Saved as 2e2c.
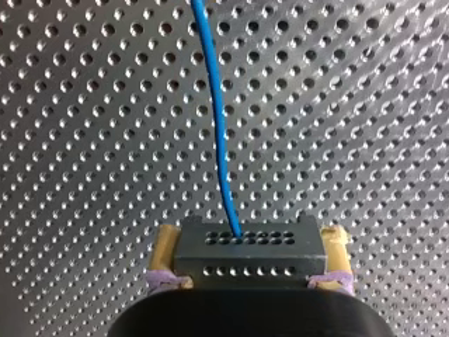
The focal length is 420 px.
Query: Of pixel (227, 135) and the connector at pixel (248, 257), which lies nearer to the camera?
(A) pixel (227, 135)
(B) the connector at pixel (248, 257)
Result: (B) the connector at pixel (248, 257)
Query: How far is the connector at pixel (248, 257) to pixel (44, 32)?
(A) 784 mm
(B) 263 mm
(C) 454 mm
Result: (B) 263 mm
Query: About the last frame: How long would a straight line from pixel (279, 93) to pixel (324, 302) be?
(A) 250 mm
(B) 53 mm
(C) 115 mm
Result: (A) 250 mm
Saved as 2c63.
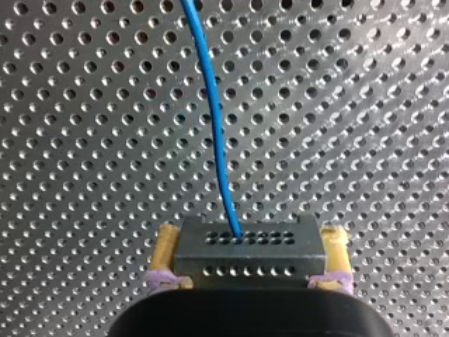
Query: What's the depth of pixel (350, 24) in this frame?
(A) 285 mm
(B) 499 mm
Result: (A) 285 mm
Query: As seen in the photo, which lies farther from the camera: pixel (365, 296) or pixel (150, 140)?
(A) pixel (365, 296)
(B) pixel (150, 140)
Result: (A) pixel (365, 296)
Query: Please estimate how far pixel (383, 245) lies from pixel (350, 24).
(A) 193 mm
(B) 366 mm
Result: (A) 193 mm
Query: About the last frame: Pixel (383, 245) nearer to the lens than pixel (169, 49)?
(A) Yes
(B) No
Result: (B) No
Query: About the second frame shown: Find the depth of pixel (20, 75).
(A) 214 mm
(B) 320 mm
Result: (B) 320 mm
